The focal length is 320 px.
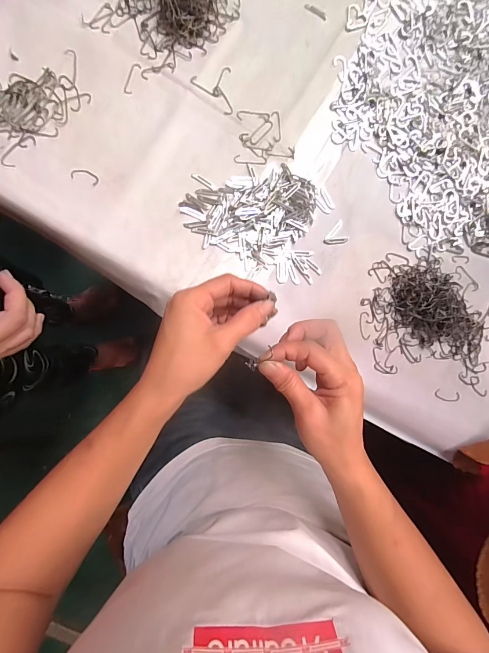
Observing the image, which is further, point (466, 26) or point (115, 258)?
point (466, 26)

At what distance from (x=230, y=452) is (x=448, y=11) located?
0.698 m

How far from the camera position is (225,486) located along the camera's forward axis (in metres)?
0.373

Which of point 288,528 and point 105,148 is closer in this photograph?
point 288,528

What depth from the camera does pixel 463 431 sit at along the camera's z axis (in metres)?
0.440

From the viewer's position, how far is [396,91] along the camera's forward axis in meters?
0.459

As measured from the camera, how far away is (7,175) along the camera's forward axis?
1.278 ft

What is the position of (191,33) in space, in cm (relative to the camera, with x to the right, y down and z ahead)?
(-6.9, -38.0, 42.1)

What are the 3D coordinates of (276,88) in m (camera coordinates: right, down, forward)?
(0.043, -0.322, 0.439)

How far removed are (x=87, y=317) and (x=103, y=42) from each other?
0.764m

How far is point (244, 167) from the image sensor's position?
427mm

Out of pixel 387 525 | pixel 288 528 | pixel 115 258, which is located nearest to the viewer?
pixel 387 525

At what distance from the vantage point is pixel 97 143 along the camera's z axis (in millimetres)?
403

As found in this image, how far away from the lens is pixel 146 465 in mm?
451

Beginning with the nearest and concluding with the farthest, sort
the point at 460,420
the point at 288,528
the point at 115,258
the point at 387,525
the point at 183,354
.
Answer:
the point at 183,354 → the point at 387,525 → the point at 288,528 → the point at 115,258 → the point at 460,420

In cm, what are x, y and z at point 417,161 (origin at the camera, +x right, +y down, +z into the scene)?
(24.2, -23.1, 45.4)

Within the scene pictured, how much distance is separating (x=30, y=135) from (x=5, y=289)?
9.00 inches

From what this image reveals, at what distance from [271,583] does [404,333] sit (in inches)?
13.59

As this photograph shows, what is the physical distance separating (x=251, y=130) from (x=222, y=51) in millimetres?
113

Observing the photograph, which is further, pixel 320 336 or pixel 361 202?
pixel 361 202

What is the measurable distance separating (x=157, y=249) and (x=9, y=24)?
322 mm

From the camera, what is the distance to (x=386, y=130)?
45.2 cm

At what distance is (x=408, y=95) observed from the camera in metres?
0.460
